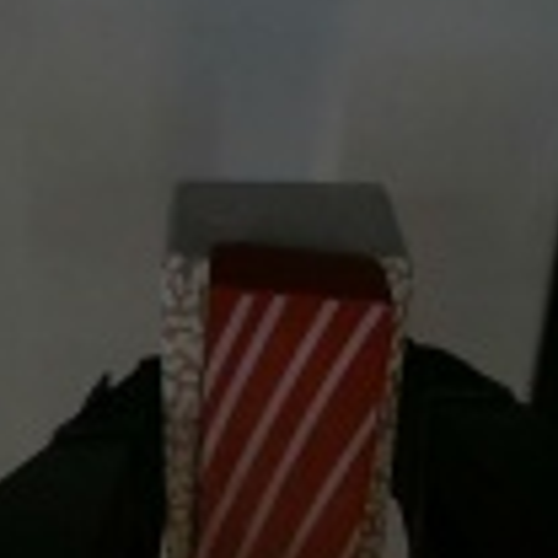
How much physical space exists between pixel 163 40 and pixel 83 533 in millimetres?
141

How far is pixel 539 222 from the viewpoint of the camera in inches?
9.22

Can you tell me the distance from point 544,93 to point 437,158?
3.0cm

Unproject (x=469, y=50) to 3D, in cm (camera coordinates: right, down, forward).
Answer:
(4.9, -4.4, 21.9)

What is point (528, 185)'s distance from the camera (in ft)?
0.757

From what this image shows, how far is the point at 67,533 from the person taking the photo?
0.289 ft

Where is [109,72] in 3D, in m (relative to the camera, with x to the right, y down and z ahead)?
(-0.043, -0.039, 0.214)

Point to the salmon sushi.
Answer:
[292, 507]

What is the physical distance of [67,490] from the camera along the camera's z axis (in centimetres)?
9.6

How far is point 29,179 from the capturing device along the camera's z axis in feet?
0.725

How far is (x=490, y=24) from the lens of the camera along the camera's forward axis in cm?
21.8

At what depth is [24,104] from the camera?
21.5 centimetres

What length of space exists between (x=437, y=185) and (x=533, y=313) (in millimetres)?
42

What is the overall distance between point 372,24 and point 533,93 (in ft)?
0.149

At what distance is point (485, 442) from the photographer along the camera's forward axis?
105 millimetres
